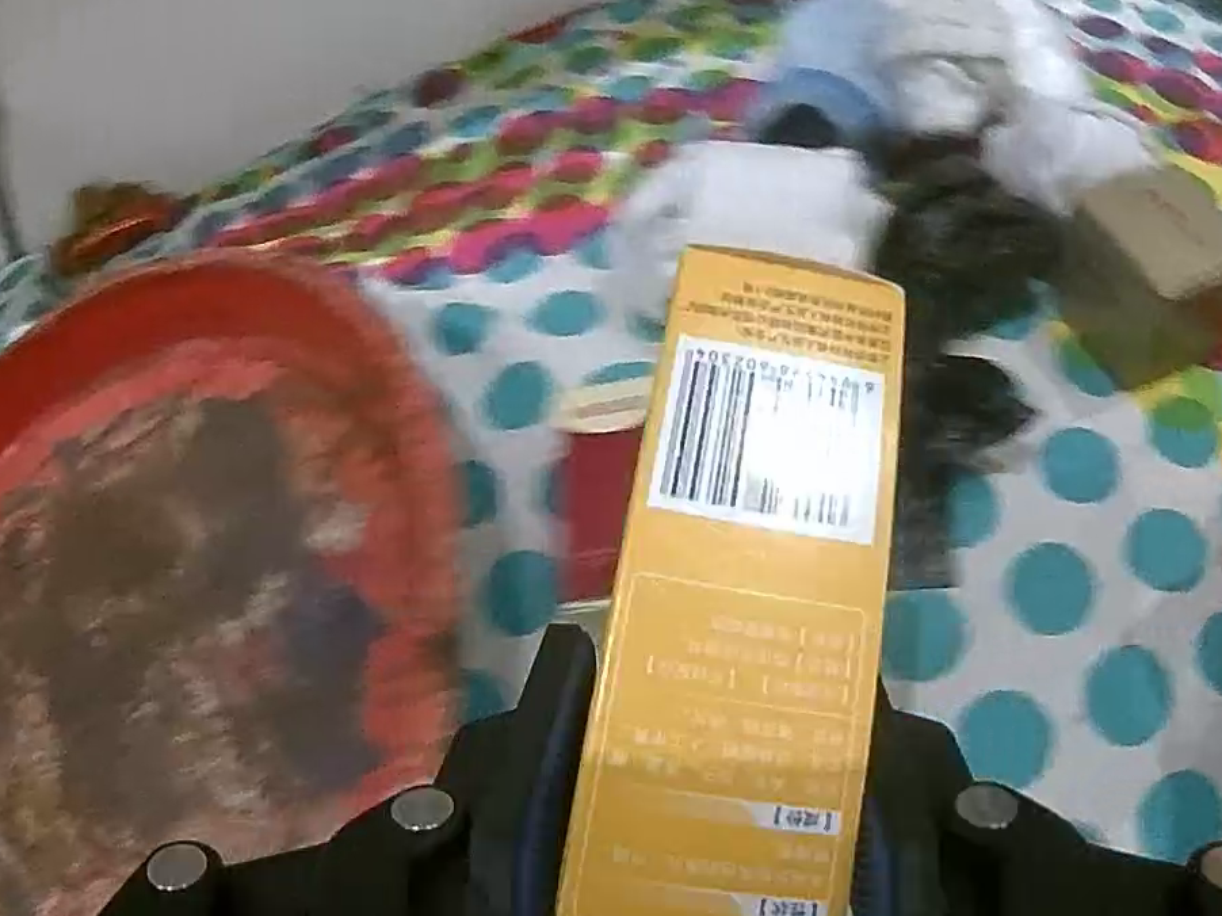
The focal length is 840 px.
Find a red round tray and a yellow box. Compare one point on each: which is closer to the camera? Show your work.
Red round tray: at (148, 596), depth ≈ 22.9 cm
Yellow box: at (720, 793), depth ≈ 8.0 cm
Comparison: 8.0 < 22.9
Closer to the camera: yellow box
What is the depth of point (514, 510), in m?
0.23
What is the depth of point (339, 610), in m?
0.22
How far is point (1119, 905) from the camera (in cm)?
6.5
